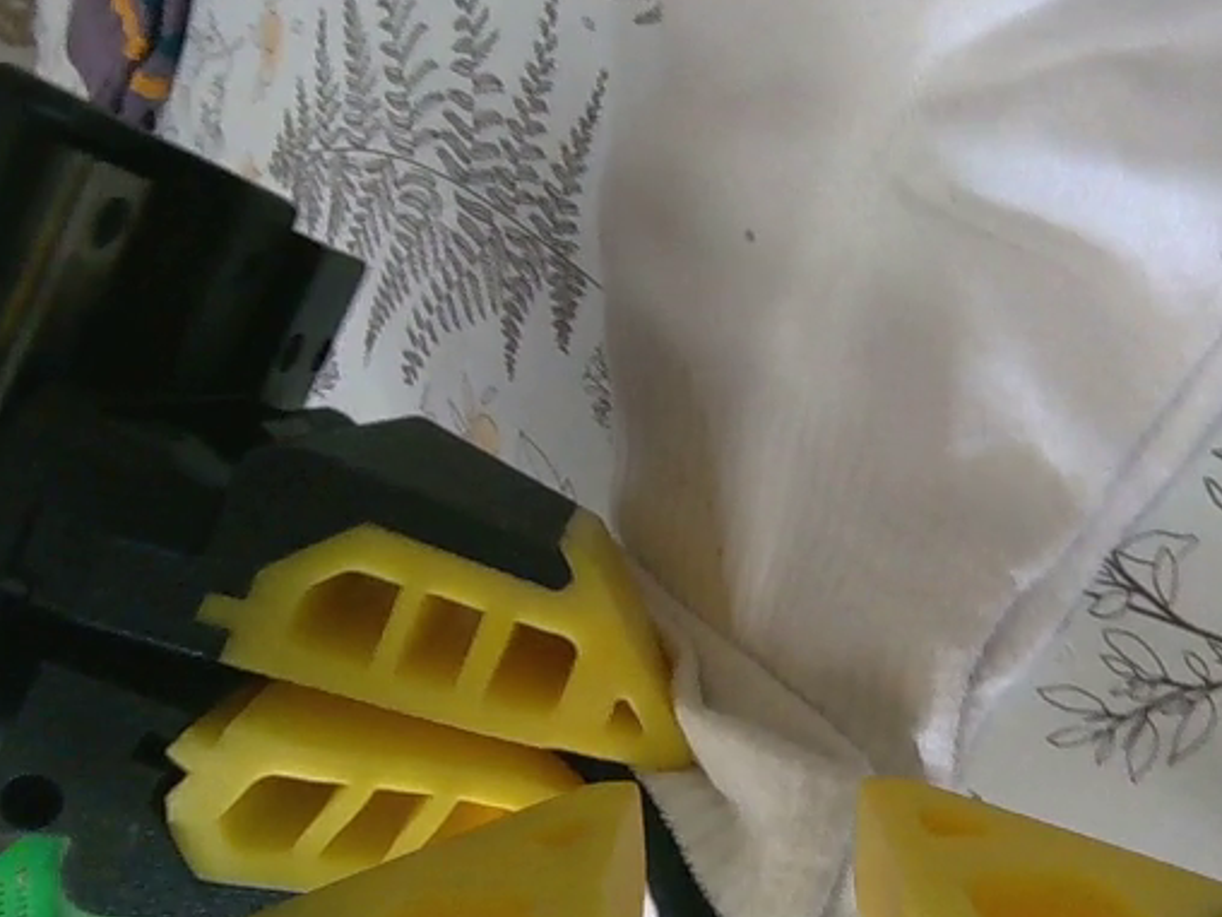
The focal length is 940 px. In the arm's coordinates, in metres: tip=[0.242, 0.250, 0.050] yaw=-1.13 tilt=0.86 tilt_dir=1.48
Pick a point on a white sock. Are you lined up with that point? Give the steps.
White sock: at (973, 299)
Spot straight below the gripper: (941, 739)
Offset right in the image ≈ 0.005 m
Offset up in the image ≈ 0.054 m
Image right, in the arm's axes = (cos(yaw), sin(yaw)) = (cos(-1.13), sin(-1.13)) = (0.427, -0.904)
Image up, in the arm's axes = (-sin(yaw), cos(yaw)) = (0.904, 0.427)
Move = offset right × image right + offset up × image up = 0.005 × (0.427, -0.904) + 0.054 × (0.904, 0.427) = (0.051, 0.019) m
Goal = tip + move = (0.242, 0.250) + (0.051, 0.019) = (0.293, 0.269) m
Length of the move = √(0.051² + 0.019²) = 0.054 m
Lined up (within 0.02 m)? 0.054 ≥ 0.02, so no
